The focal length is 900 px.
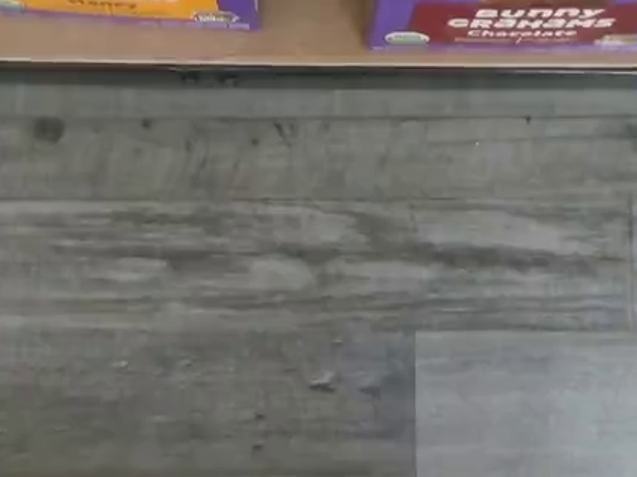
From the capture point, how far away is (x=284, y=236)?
52.0cm

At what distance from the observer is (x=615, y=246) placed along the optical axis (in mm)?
522

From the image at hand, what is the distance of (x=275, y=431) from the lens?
51.3cm

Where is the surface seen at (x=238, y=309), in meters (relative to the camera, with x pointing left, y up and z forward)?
(0.046, -0.041, 0.517)

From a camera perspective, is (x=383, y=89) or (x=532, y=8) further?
(x=383, y=89)

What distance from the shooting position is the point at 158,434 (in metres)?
0.512

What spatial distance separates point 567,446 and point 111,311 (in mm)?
269

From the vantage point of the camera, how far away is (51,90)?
1.708 ft

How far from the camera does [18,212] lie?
20.35 inches

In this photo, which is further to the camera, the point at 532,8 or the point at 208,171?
the point at 208,171

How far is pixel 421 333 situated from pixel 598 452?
119mm

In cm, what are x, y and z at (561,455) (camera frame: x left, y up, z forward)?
(-13.7, -12.2, 51.6)

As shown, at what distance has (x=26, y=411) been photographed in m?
0.511

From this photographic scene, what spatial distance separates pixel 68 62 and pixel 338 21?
13.8cm

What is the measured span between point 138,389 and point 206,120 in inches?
6.23

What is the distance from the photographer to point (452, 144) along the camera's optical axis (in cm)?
52.4

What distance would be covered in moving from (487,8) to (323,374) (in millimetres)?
231

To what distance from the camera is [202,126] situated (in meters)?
0.522

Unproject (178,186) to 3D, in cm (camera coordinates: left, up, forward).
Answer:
(8.1, 3.0, 52.0)

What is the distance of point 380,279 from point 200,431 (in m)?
0.134
